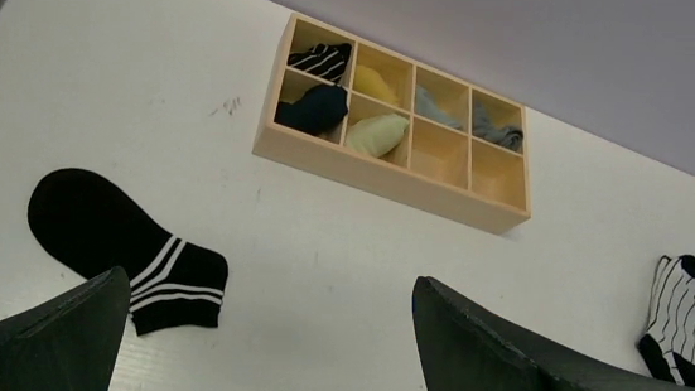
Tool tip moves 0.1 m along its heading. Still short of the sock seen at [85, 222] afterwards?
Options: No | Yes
Yes
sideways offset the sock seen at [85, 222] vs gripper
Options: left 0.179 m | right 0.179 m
left 0.179 m
